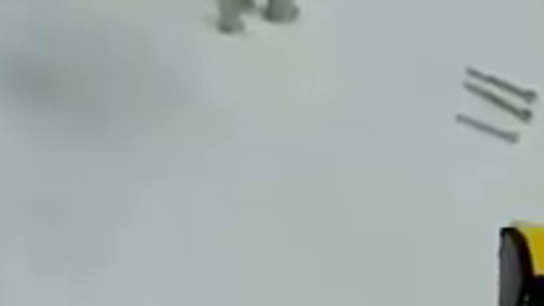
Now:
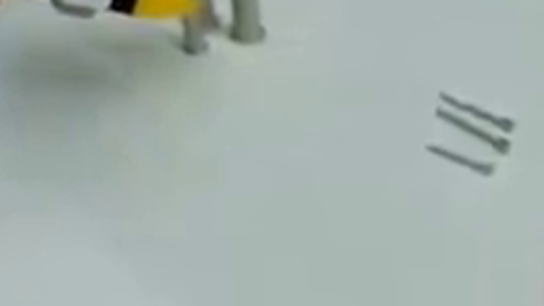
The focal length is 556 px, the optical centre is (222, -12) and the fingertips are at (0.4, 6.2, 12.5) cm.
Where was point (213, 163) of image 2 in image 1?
[247, 135]
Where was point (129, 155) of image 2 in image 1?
[164, 129]
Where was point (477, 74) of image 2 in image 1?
[496, 51]
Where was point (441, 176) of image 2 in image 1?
[467, 146]
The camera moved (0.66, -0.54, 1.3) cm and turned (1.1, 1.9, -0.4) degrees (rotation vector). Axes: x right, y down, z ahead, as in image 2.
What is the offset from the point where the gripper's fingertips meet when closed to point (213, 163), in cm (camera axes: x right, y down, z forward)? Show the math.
Same point in image 1: (247, 135)
Lens distortion: too large to triangulate
Depth ≈ 28.9 cm
Right of the camera ≈ -0.5 cm
Down from the camera ≈ 9.4 cm
From the fingertips = (right, down, depth) - fingertips = (-0.5, 9.4, 28.9) - (0.4, 6.2, 12.5) = (-0.9, 3.2, 16.4) cm
Between the fingers? no
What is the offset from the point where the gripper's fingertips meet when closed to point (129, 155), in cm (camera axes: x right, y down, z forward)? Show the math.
Same point in image 1: (164, 129)
Lens distortion: too large to triangulate
Depth ≈ 30.0 cm
Right of the camera ≈ -5.2 cm
Down from the camera ≈ 9.4 cm
From the fingertips = (right, down, depth) - fingertips = (-5.2, 9.4, 30.0) - (0.4, 6.2, 12.5) = (-5.6, 3.2, 17.5) cm
Between the fingers? no
